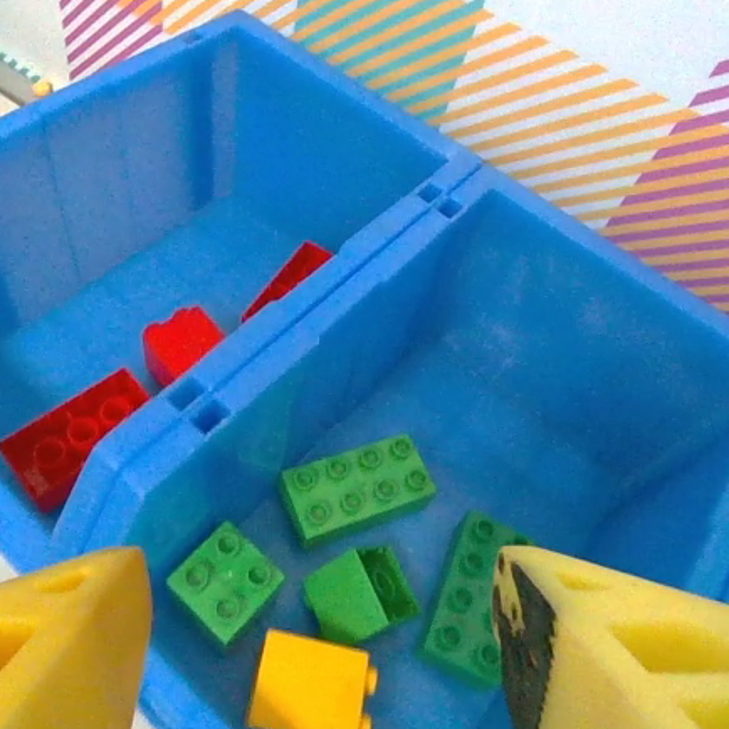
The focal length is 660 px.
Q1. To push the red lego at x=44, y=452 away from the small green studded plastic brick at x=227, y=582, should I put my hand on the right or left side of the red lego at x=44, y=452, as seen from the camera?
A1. right

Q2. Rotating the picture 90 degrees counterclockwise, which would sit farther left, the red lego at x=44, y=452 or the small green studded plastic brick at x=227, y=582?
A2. the red lego

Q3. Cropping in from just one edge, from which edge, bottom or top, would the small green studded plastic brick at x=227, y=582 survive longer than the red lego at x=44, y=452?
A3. top

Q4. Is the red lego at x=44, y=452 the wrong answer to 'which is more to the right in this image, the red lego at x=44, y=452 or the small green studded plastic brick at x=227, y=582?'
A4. yes

